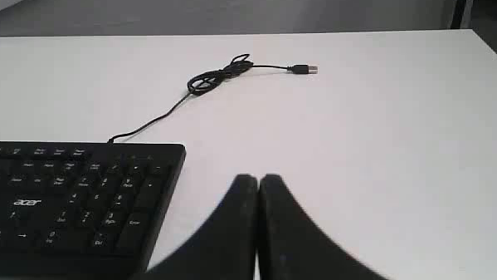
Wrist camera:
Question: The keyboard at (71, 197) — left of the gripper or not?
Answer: yes

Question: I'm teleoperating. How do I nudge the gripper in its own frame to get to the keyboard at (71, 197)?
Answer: left: 14.6 centimetres, down: 10.9 centimetres, forward: 19.0 centimetres

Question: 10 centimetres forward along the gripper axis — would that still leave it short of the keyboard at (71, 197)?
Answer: yes

